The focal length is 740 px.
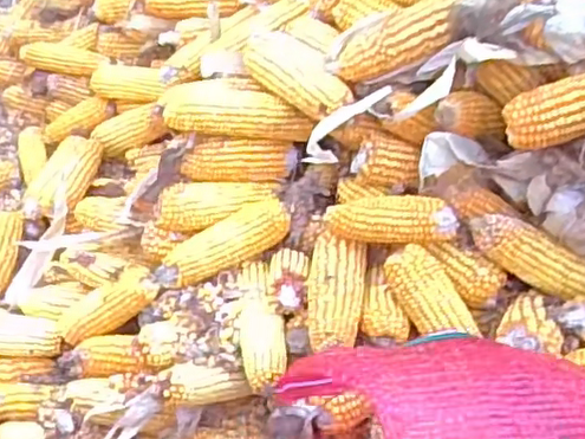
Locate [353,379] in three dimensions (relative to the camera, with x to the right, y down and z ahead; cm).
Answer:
(4.0, 10.5, 48.9)

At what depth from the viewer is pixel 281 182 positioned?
794mm

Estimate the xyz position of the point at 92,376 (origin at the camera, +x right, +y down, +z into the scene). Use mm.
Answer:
(-213, 168, 768)

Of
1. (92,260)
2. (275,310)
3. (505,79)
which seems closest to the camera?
(505,79)

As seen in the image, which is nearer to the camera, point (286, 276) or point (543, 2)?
point (543, 2)

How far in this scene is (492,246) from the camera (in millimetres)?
678

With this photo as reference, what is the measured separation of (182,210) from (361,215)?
19.1 centimetres

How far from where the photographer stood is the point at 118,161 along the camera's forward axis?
108.1 cm

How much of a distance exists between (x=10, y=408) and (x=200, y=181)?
327 millimetres

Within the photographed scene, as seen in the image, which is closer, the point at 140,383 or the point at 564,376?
the point at 564,376

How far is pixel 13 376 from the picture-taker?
80.8 centimetres

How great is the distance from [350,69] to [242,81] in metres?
0.14

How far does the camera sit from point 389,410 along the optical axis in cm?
46.7

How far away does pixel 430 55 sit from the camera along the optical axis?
0.68 m

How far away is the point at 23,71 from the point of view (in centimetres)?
118.3

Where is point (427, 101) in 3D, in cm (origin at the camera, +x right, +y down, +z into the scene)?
(11.5, -10.2, 65.9)

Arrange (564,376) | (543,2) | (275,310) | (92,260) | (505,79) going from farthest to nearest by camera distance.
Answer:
(92,260) → (275,310) → (505,79) → (543,2) → (564,376)

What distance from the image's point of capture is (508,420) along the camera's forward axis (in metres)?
0.47

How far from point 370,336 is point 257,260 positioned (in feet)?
0.49

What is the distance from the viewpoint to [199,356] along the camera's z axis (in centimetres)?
71.4

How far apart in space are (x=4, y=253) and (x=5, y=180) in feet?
0.52

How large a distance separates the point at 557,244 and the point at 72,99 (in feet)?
2.43

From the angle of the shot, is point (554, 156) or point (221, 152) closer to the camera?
point (554, 156)
